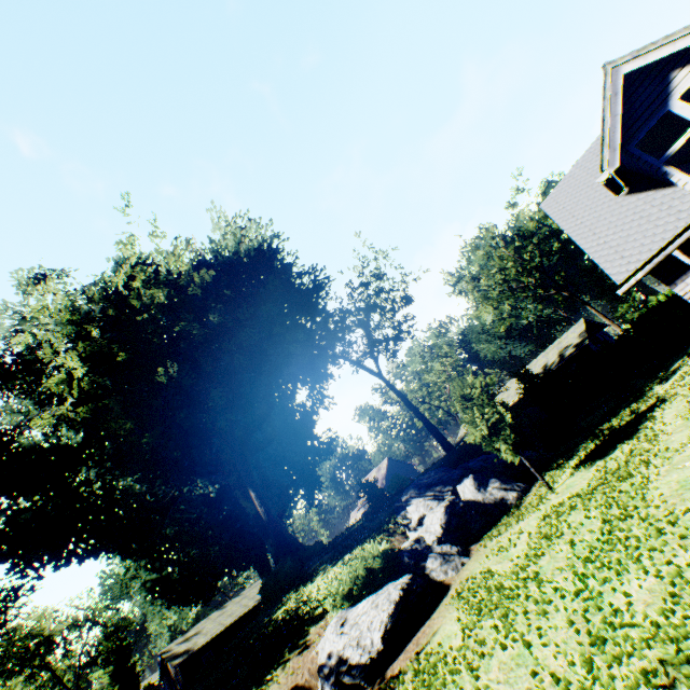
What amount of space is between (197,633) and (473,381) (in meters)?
46.4

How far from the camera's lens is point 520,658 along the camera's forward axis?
5.45 m

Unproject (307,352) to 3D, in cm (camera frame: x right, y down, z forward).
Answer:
(-299, 56, 2772)

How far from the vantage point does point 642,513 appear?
6707 mm

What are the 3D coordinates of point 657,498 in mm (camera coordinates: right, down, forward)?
(6114, 3009, 6758)

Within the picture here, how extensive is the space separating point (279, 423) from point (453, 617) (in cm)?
2766

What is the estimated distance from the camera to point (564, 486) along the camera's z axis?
11742 mm

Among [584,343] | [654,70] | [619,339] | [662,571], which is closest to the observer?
[662,571]

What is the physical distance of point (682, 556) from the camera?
4797mm

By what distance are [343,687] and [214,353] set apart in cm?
2366

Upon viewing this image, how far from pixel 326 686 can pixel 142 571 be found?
3331cm

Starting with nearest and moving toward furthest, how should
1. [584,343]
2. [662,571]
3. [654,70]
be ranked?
[662,571], [654,70], [584,343]

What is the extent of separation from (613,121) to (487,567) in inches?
459

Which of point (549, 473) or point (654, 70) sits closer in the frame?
point (654, 70)

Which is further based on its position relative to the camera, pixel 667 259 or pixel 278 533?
pixel 278 533

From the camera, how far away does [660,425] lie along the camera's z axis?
10.4 m

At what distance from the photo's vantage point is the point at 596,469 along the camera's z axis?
10.9m

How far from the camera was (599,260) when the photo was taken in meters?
8.94

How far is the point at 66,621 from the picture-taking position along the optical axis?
40.0m

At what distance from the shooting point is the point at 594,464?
11.6 meters

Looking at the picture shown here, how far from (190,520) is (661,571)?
42320 mm

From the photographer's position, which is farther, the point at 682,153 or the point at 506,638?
the point at 682,153

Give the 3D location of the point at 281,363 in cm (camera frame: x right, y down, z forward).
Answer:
(-577, 173, 3158)
